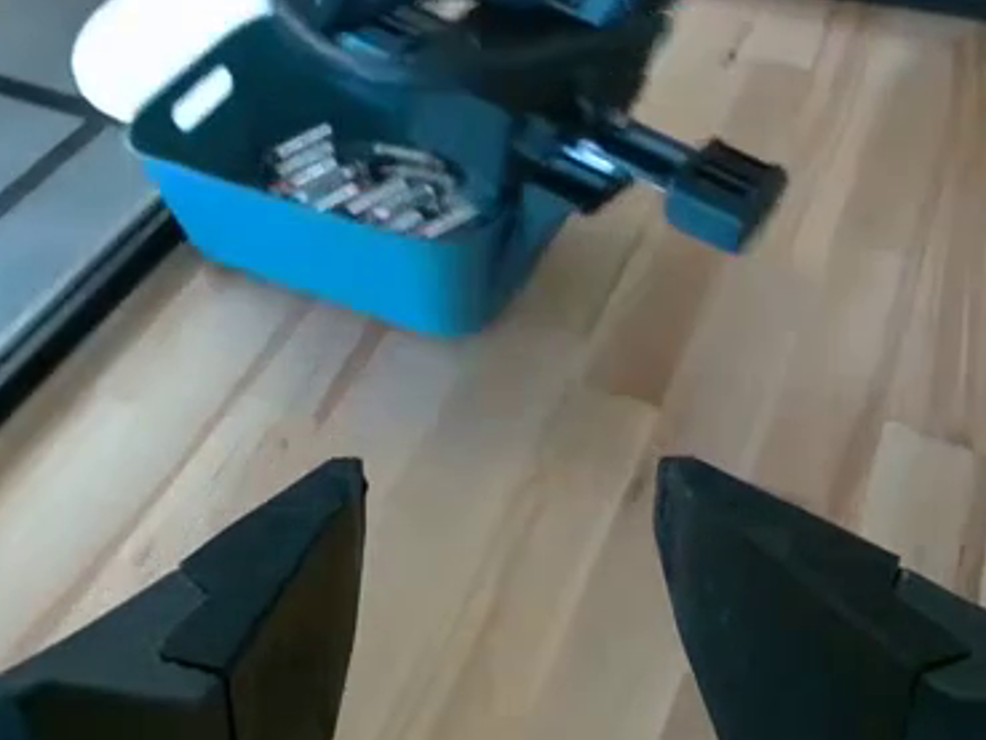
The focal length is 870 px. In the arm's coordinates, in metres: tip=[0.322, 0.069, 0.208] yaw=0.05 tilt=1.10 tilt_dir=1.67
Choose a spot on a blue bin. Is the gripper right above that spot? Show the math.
Blue bin: at (388, 263)
Spot straight below the gripper: below the image
Error right in the image ~ -0.050 m
Error up in the image ~ 0.216 m
Image right, in the arm's axes = (cos(yaw), sin(yaw)) = (cos(0.05), sin(0.05)) = (0.999, 0.050)
Image up, in the arm's axes = (-sin(yaw), cos(yaw)) = (-0.050, 0.999)
Move = error right * image right + error up * image up = -0.050 * (0.999, 0.050) + 0.216 * (-0.050, 0.999) = (-0.061, 0.213) m
Goal = tip + move = (0.322, 0.069) + (-0.061, 0.213) = (0.261, 0.282) m
Distance to move = sqrt((-0.061)**2 + 0.213**2) = 0.222 m
Lined up (within 0.02 m)? 0.222 >= 0.02, so no
